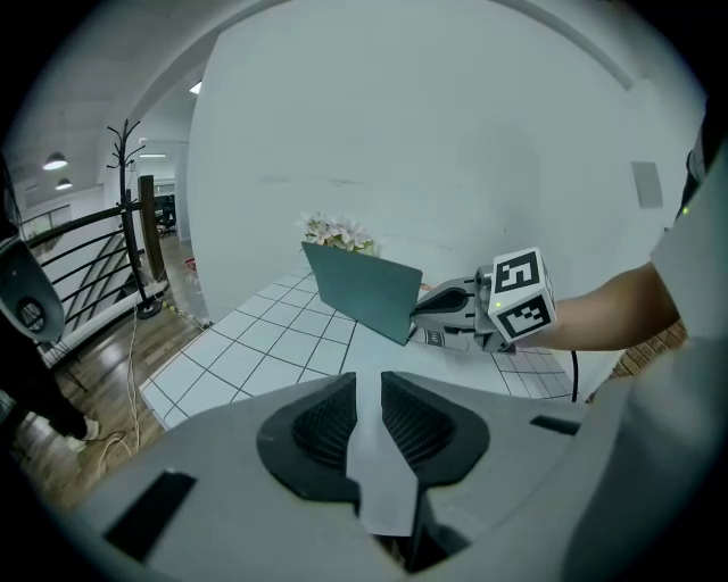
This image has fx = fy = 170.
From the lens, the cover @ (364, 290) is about 30 centimeters away.
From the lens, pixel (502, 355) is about 31 centimeters away.
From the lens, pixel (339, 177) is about 53 centimeters away.
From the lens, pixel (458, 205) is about 49 centimeters away.
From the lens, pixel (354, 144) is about 47 centimeters away.
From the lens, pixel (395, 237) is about 57 centimeters away.
